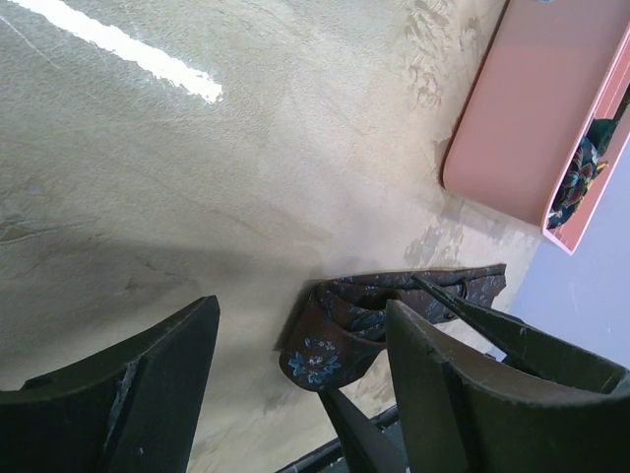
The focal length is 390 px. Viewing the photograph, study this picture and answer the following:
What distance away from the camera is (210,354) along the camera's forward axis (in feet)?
0.441

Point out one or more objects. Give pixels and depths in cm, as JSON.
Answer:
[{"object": "coil", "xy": [335, 340], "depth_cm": 20.4}]

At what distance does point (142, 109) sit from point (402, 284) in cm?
24.1

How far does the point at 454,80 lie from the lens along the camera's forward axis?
0.267 meters

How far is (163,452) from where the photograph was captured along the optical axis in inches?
3.71

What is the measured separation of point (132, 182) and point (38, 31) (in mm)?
47

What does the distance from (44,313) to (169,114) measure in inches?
3.04

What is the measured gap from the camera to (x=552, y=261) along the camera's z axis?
2.645 feet

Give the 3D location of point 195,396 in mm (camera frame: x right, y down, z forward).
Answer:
(-39, 49, 118)

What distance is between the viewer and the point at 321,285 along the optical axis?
22.5 cm

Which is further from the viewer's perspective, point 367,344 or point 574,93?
point 574,93

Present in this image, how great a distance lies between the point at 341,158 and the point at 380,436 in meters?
0.168

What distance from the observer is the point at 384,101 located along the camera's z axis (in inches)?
8.53

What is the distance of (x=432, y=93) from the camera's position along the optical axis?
0.827 feet

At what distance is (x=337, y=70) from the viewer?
180 millimetres

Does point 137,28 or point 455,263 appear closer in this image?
point 137,28

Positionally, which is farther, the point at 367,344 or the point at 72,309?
the point at 367,344

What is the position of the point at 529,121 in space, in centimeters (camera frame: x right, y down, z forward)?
(14.1, -8.0, 25.8)
